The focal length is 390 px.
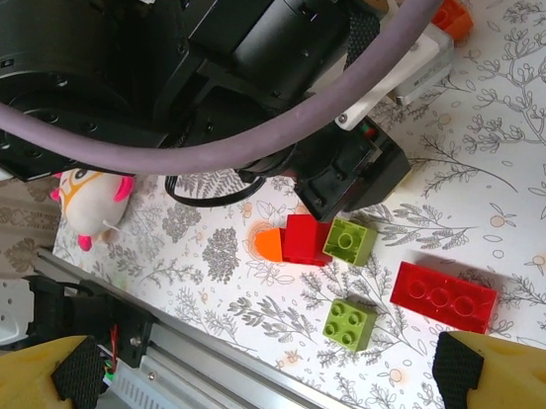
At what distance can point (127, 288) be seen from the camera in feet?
1.762

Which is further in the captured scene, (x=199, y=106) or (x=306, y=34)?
(x=199, y=106)

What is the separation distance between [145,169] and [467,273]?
249 mm

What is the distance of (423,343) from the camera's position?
0.285m

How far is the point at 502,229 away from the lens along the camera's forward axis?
0.878 feet

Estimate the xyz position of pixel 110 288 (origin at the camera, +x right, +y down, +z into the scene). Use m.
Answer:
(-0.241, 0.125, 0.563)

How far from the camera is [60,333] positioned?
459 mm

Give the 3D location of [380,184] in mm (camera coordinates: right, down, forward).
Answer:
(74, -14, 268)

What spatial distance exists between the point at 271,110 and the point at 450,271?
0.189 metres

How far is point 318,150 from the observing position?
0.758 feet

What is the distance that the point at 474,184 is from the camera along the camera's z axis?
11.20 inches

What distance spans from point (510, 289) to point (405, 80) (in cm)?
15.6

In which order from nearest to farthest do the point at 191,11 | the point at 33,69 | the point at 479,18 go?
the point at 33,69 → the point at 191,11 → the point at 479,18

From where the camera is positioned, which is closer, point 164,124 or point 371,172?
point 164,124

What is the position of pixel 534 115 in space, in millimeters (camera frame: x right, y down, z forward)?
(181, -62, 269)

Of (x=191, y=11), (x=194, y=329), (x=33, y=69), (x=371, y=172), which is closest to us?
(x=33, y=69)

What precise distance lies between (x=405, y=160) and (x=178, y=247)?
0.314 metres

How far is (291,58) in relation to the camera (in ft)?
0.492

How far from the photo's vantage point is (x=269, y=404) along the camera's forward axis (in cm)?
35.7

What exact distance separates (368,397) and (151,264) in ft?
1.060

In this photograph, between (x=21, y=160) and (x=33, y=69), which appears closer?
(x=33, y=69)

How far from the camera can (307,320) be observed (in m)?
0.349

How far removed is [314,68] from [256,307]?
283 mm
